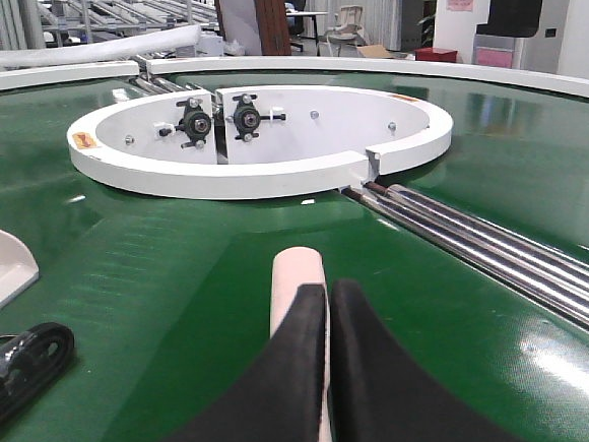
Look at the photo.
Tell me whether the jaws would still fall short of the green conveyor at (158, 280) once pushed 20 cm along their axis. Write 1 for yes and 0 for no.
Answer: 1
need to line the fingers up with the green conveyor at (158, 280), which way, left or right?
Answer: left
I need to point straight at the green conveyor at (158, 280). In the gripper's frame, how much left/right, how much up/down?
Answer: left 14.9 cm / down 16.9 cm
